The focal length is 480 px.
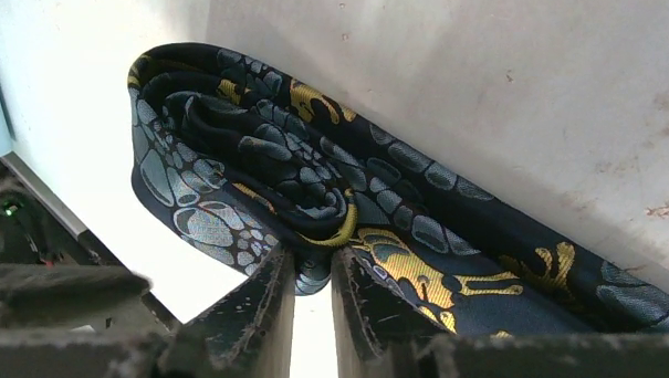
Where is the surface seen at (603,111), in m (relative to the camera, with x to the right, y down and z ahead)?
(0.058, -0.017, 0.105)

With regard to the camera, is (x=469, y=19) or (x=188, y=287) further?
(x=188, y=287)

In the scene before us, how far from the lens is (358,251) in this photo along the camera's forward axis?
145 millimetres

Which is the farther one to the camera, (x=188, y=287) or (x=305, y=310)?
(x=188, y=287)

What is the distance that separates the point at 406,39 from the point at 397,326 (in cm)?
7.5

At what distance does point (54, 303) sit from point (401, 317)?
0.10 meters

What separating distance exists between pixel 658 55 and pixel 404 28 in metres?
0.06

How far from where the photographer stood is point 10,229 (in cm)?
32.8

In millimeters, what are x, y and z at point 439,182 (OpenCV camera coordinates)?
(28, -2, 130)

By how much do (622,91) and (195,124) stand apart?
0.362ft

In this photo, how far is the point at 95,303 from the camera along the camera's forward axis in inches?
5.09

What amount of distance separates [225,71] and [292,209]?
0.175 ft

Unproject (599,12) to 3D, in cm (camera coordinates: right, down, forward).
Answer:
(5.3, -3.5, 9.7)

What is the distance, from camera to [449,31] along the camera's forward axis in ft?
0.38

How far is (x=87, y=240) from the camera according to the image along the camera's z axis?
1.057 ft

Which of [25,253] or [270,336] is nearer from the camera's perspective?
[270,336]

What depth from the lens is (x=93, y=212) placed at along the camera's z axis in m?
0.30

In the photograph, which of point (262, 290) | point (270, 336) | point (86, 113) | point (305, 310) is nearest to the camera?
point (270, 336)

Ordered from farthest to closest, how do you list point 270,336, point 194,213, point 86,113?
1. point 86,113
2. point 194,213
3. point 270,336

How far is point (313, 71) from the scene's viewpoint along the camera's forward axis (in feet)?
0.48

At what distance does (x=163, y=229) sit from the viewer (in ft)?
0.83

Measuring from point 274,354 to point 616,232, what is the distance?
86 mm

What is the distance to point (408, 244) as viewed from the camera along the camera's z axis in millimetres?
135
